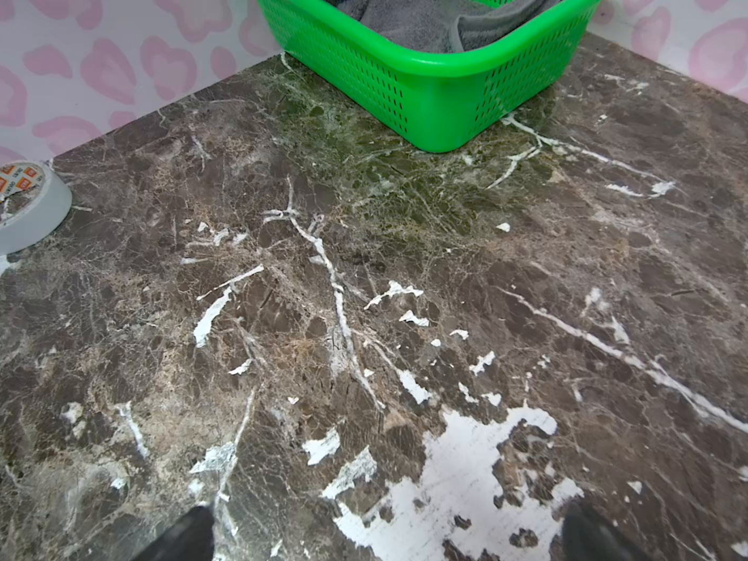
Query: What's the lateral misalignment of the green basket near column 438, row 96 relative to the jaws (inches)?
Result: Roughly 1.7 inches to the right.
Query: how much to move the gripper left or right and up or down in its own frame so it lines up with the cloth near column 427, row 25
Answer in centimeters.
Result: It's 4.7 centimeters to the right and 17.5 centimeters up.
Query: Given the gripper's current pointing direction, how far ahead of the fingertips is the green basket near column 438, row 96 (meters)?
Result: I'd say 0.256 meters.
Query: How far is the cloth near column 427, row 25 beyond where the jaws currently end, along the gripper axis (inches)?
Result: That'd be 15.7 inches.
